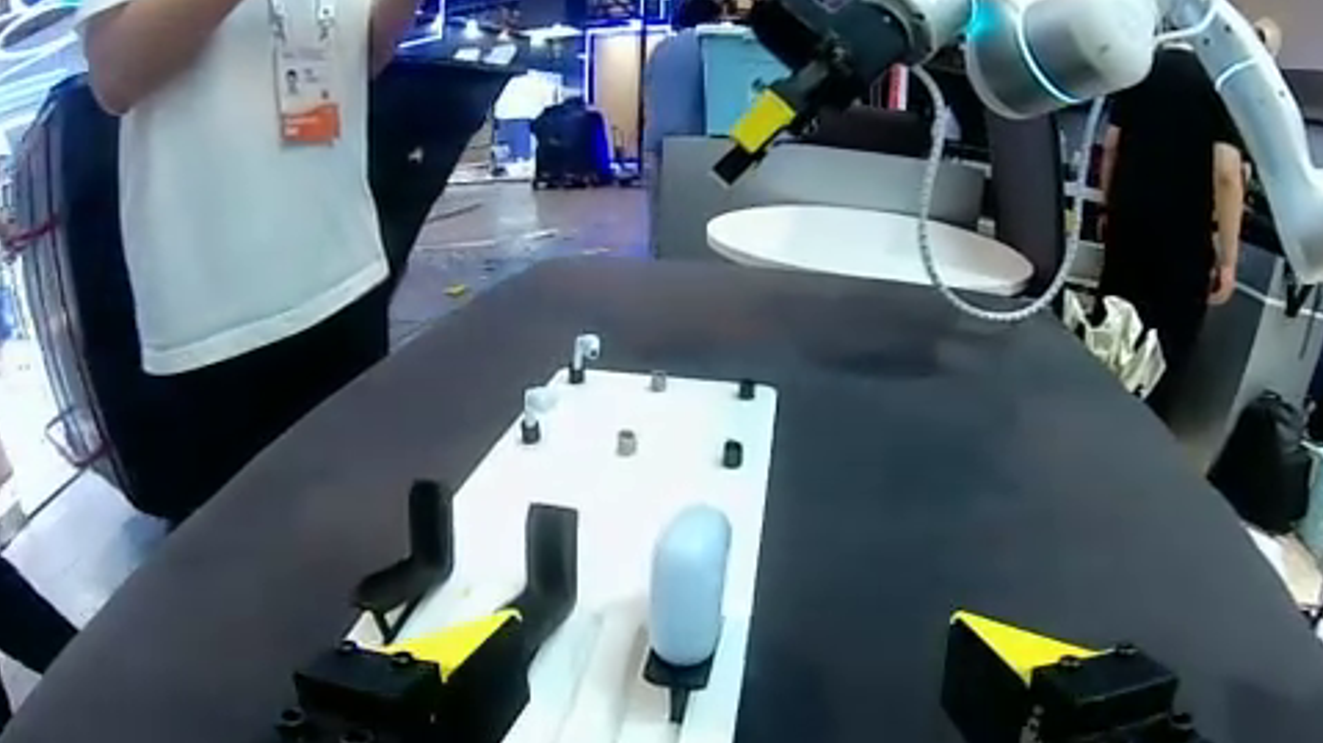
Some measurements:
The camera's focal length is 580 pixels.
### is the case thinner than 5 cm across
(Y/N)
Y

